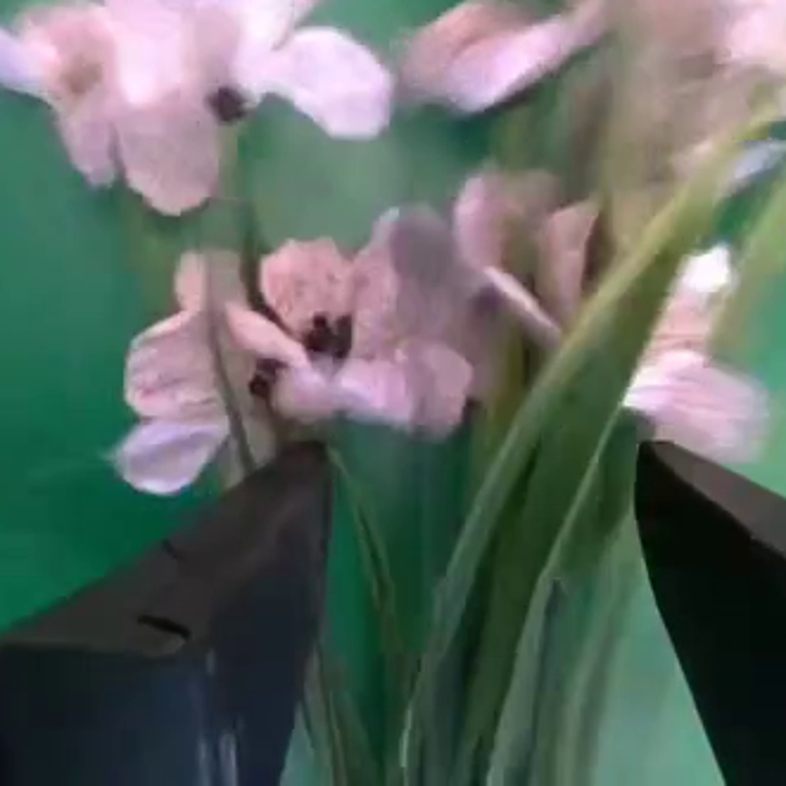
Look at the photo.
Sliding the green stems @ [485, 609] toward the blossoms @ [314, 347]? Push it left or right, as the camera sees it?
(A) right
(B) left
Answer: B
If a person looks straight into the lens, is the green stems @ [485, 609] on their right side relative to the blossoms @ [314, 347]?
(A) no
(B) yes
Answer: A
